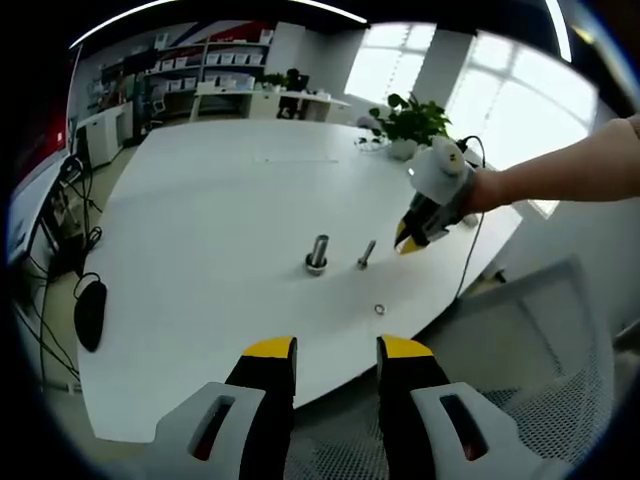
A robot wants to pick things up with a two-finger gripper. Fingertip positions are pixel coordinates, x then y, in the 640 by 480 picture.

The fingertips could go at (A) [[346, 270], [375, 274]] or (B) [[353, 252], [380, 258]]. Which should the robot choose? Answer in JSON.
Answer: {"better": "B", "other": "misses"}

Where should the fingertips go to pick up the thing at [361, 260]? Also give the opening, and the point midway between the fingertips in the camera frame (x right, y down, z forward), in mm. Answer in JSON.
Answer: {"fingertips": [[353, 250], [380, 258]], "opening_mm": 50, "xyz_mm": [58, 18, 359]}

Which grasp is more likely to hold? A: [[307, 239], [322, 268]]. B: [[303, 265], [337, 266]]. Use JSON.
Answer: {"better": "A", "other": "misses"}

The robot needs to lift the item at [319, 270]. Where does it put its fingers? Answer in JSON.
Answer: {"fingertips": [[301, 253], [334, 256]]}

